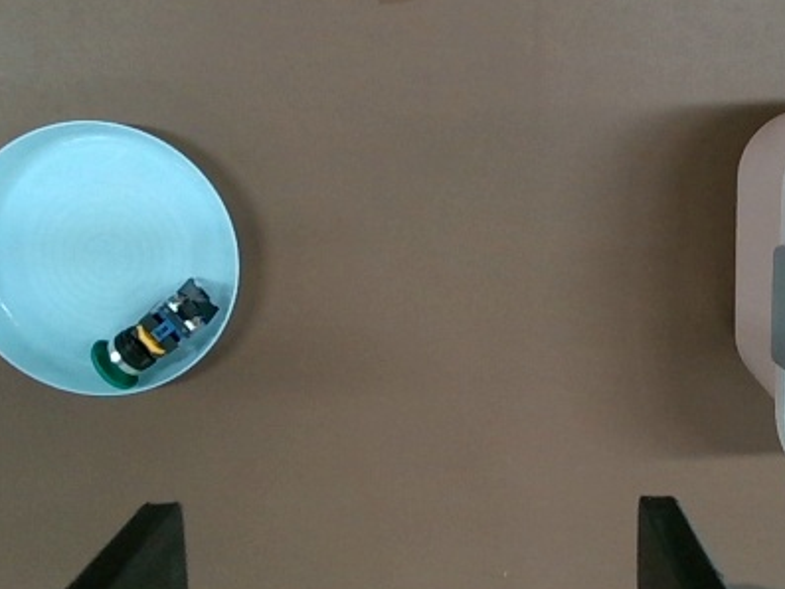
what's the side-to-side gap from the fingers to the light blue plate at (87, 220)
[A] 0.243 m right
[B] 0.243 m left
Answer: B
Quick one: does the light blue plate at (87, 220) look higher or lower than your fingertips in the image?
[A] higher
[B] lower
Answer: A
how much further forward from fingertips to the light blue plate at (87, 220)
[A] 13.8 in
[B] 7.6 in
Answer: A
